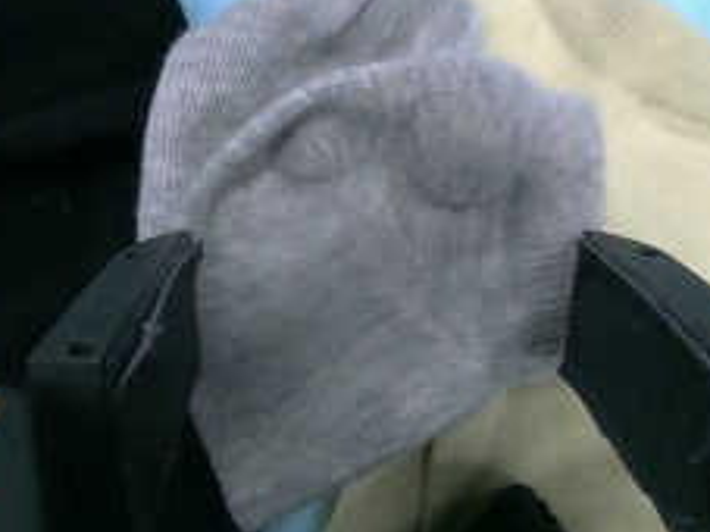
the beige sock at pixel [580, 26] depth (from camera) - 141 millimeters
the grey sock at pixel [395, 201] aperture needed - 60 millimeters
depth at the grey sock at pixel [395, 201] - 90 millimeters
